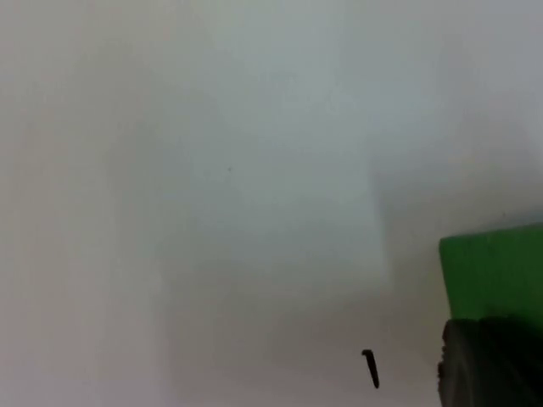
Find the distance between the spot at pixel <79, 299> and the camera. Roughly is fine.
Somewhere near 13 centimetres.
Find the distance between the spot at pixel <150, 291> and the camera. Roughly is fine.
Somewhere near 14 centimetres.
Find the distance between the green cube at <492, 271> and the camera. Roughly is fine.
Somewhere near 12 centimetres.
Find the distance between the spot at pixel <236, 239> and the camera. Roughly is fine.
Somewhere near 14 centimetres.
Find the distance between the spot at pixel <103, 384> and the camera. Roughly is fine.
Somewhere near 13 centimetres.
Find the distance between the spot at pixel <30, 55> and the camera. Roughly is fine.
Somewhere near 14 centimetres.
